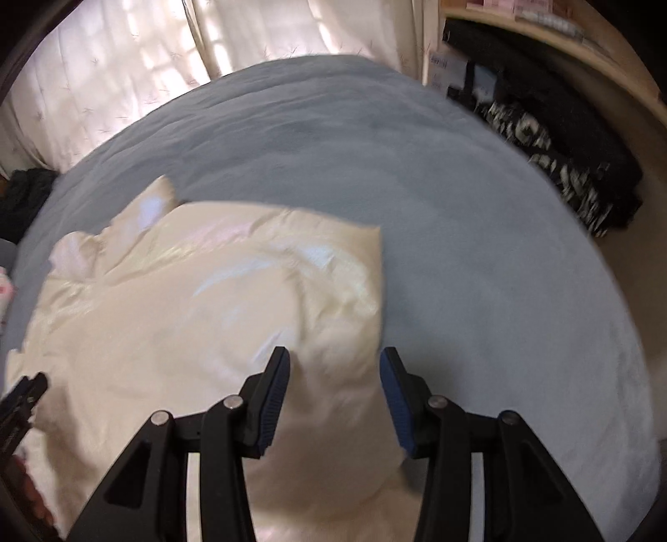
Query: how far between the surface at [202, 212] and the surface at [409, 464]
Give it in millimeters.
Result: Approx. 280 millimeters.
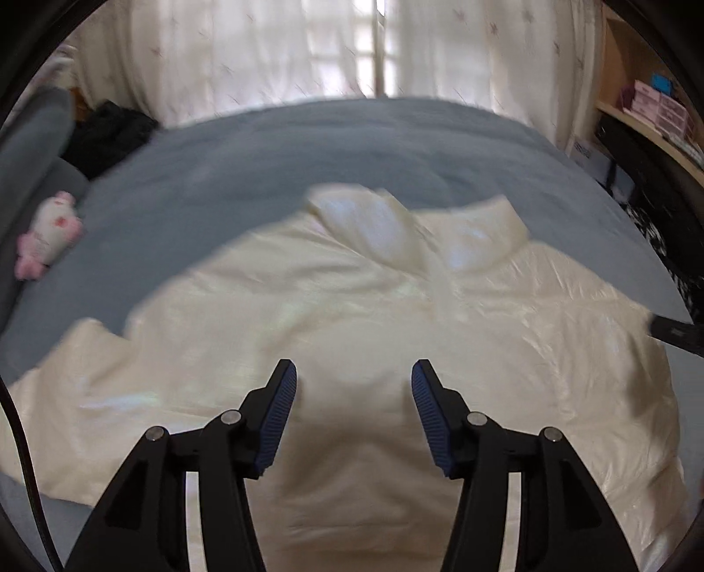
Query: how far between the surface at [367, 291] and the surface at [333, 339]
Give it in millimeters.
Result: Approx. 47 millimeters.
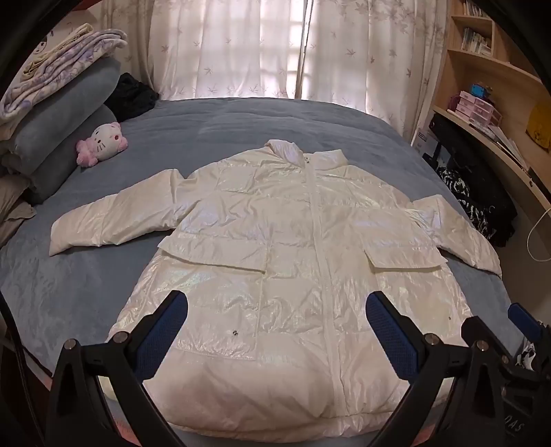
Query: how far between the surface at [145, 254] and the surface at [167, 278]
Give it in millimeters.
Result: Approx. 101 millimeters.
